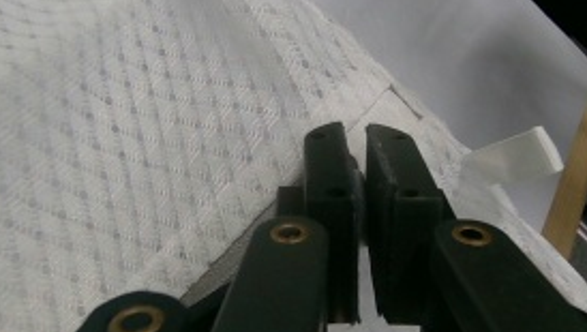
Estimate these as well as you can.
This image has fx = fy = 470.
how far is it the surface at (420, 270) to the surface at (178, 262)
Answer: 57 millimetres
What's the depth of the surface at (420, 270) in this frame?
Answer: 83 millimetres
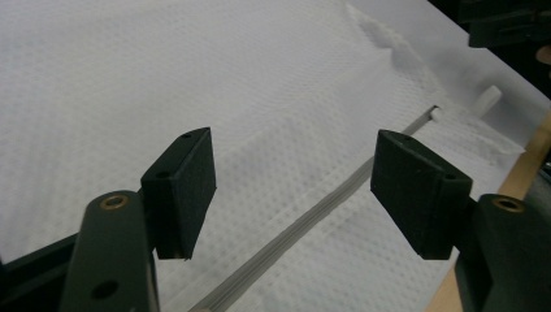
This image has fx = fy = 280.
how far is it the surface at (458, 99) to the surface at (328, 221)
Answer: 236 millimetres
What's the depth of the surface at (458, 99) in this frame?
Answer: 316 millimetres
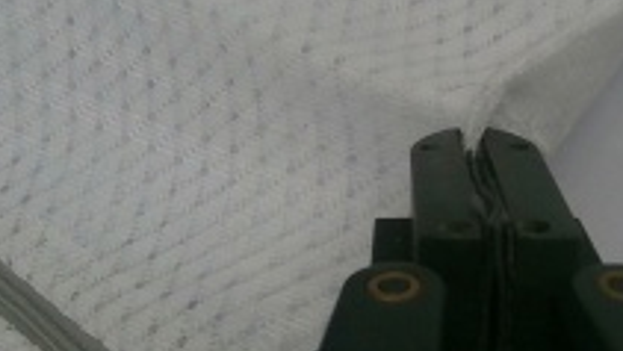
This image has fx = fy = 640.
how far is it the surface at (45, 252) to the surface at (193, 98)
Answer: 41 millimetres
What's the depth of the surface at (84, 7) in this frame?
Answer: 156 millimetres
